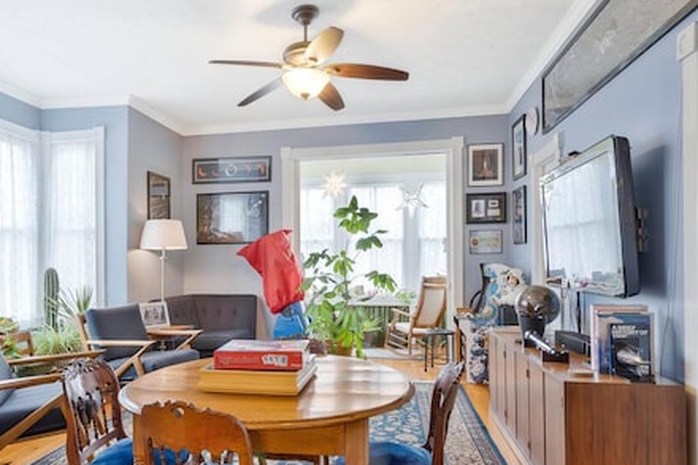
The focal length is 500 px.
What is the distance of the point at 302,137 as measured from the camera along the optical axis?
19.0 ft

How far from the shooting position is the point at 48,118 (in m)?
4.71

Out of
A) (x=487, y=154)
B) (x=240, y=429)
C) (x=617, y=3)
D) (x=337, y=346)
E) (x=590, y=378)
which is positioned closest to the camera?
(x=240, y=429)

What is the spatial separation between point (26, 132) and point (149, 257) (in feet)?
5.47

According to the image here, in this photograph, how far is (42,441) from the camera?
307 cm

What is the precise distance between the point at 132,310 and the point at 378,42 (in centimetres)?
297

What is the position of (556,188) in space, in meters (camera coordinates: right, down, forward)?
(1.24, -0.26, 3.25)

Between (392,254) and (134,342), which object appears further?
(392,254)

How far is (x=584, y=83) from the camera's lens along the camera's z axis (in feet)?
11.1

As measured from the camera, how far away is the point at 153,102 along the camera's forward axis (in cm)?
493

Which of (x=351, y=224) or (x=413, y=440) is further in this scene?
(x=351, y=224)

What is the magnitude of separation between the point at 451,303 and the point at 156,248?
10.3 feet

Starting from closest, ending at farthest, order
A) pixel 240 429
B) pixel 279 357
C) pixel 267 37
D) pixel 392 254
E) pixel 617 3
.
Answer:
pixel 240 429
pixel 279 357
pixel 617 3
pixel 267 37
pixel 392 254

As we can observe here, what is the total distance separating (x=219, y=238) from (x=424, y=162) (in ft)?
11.0

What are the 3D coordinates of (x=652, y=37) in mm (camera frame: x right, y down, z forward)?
(1370, -884, 2551)

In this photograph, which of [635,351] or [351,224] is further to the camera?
[351,224]

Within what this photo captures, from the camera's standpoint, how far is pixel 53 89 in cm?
443

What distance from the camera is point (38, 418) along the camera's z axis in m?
2.33

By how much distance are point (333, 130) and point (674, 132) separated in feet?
12.5

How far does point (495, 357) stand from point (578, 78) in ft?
6.36

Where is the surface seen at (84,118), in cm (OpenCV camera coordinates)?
(-259, -112, 469)

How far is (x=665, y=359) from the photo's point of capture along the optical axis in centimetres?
245

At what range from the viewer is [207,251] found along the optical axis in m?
5.84
